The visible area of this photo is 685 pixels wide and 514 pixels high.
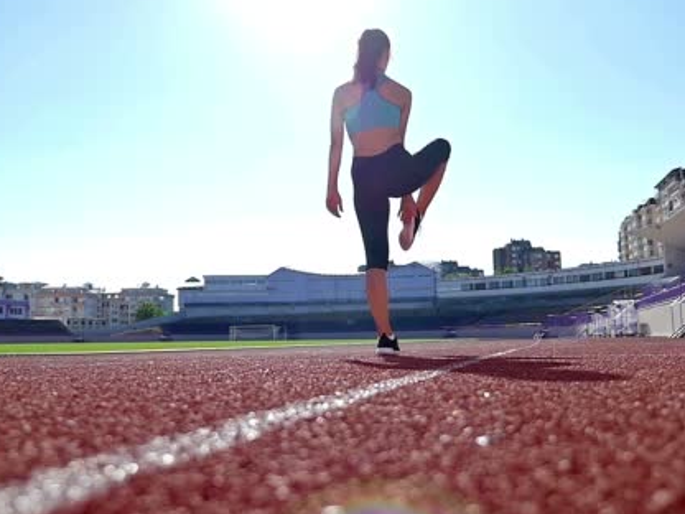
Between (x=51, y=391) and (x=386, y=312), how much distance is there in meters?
3.33

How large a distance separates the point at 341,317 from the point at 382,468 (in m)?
76.2

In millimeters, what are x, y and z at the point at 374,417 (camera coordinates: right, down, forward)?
(87, 433, 1781)

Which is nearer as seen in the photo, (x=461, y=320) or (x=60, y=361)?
(x=60, y=361)

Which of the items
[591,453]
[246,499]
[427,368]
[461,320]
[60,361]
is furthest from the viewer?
[461,320]

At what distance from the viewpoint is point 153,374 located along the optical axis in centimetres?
399

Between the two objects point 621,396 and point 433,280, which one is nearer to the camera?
point 621,396

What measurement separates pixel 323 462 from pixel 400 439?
29 cm

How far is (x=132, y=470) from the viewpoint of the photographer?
3.56 feet

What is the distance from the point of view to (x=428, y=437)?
4.73 feet

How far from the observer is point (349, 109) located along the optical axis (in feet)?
19.7

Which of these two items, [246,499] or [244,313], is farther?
[244,313]

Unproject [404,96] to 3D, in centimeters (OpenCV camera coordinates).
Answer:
(56, -146, 600)

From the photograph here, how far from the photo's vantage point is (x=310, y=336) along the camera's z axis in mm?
66672

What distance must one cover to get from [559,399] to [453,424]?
25.3 inches

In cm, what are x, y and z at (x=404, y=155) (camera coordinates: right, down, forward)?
(55, -91, 590)

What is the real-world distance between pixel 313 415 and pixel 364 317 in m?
74.1

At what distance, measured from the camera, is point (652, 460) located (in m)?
1.11

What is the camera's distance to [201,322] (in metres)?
77.9

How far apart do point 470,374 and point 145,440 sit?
2.15m

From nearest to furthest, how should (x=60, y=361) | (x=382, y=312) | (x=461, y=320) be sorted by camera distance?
(x=382, y=312)
(x=60, y=361)
(x=461, y=320)

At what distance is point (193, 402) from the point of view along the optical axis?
2.20m

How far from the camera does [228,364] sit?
5365 millimetres
